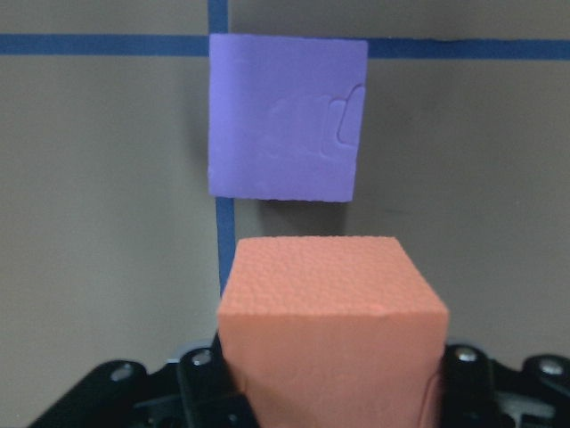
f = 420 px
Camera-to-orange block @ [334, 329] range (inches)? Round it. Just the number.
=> 4
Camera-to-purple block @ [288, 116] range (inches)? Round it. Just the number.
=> 6
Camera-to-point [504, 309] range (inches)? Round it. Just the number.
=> 10
